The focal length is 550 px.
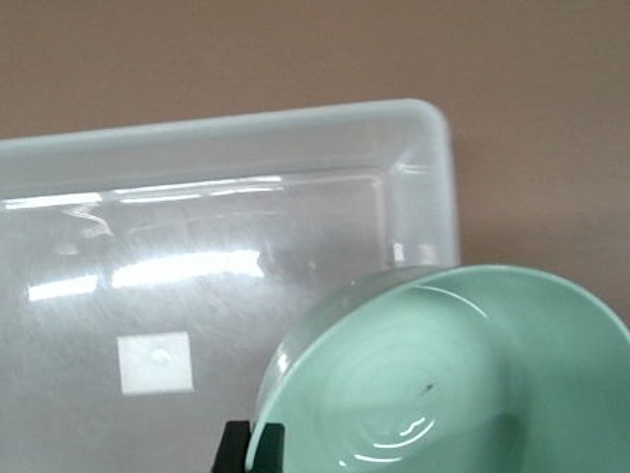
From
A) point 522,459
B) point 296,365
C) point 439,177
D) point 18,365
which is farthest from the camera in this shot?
point 18,365

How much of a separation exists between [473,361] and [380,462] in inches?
1.93

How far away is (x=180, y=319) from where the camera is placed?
33.2 centimetres

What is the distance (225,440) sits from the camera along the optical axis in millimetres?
144

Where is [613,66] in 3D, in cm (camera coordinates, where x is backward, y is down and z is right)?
(-34.4, -10.2, 18.0)

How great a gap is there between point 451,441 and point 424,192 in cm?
11.9

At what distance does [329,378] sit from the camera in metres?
0.186

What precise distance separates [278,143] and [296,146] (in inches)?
0.48

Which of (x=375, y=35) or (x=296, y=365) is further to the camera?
(x=375, y=35)

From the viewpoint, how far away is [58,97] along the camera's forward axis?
0.340 meters

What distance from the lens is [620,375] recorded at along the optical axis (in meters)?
0.155

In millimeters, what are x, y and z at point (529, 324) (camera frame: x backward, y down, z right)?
(-175, 28, 68)

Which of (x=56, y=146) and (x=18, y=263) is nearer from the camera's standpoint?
(x=56, y=146)

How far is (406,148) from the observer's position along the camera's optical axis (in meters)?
0.279

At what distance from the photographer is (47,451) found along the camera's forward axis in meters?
0.327

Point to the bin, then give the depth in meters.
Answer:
(185,138), 0.252 meters

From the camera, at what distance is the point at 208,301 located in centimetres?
33.2

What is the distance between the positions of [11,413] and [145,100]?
0.216 metres
